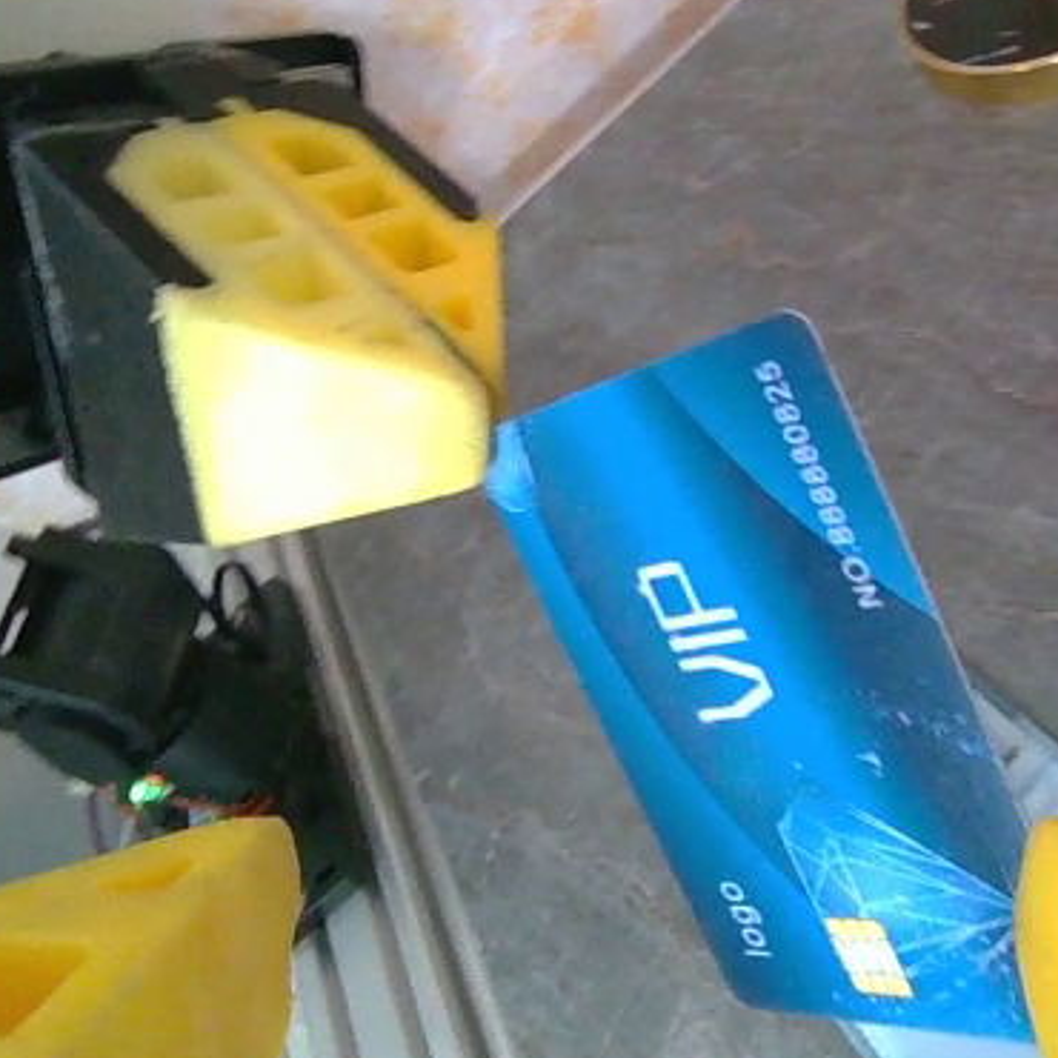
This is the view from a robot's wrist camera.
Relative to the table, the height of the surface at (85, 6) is 12.0 in.
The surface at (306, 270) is 10.9 in above the table.
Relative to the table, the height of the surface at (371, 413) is 10.6 in.
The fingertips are 10.1 in off the table.
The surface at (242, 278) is 11.2 in above the table.
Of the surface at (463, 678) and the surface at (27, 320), the surface at (463, 678) is lower.
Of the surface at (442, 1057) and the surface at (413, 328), the surface at (442, 1057) is lower.
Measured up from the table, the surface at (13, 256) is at 11.5 in.
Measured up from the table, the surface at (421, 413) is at 10.4 in.
